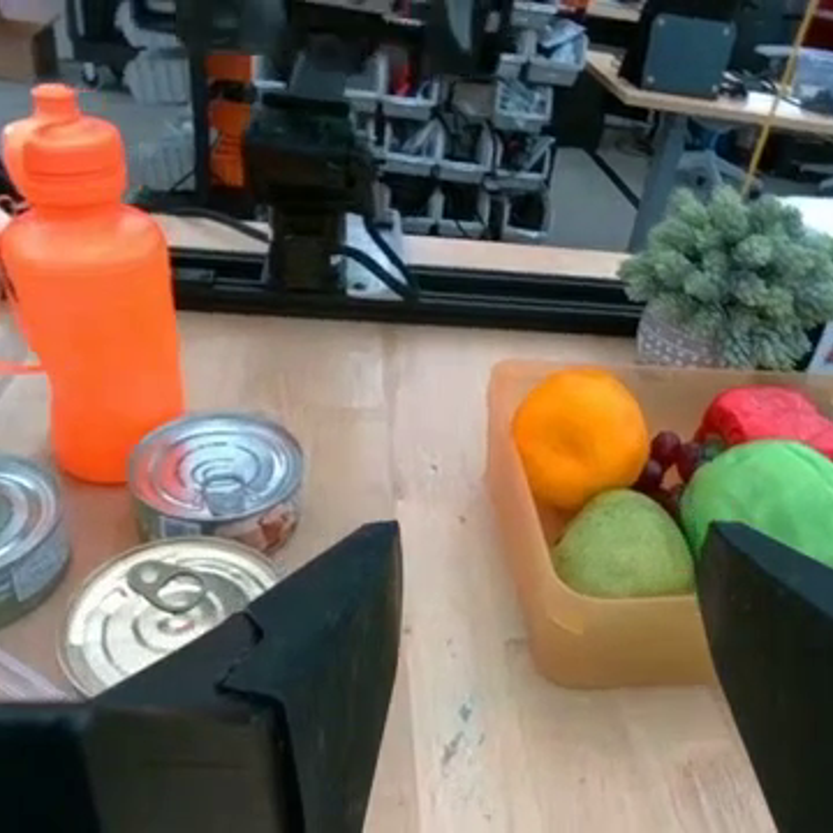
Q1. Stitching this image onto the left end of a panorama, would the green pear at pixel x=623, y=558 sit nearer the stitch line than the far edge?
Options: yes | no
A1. yes

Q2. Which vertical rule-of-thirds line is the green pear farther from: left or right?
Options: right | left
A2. left

